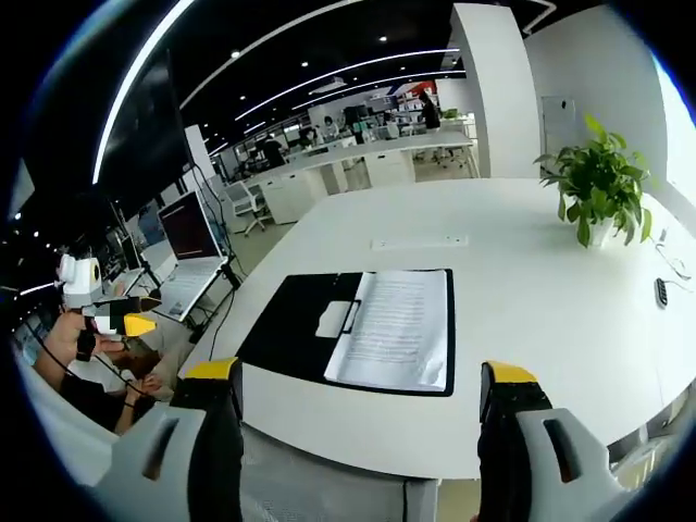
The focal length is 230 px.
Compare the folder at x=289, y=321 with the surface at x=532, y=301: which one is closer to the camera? the surface at x=532, y=301
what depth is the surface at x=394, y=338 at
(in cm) 41.5 centimetres
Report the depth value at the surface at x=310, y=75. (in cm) 370.9 centimetres
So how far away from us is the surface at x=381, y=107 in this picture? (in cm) 421.5 centimetres
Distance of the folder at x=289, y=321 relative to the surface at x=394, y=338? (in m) 0.269 metres
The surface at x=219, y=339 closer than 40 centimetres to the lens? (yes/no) no
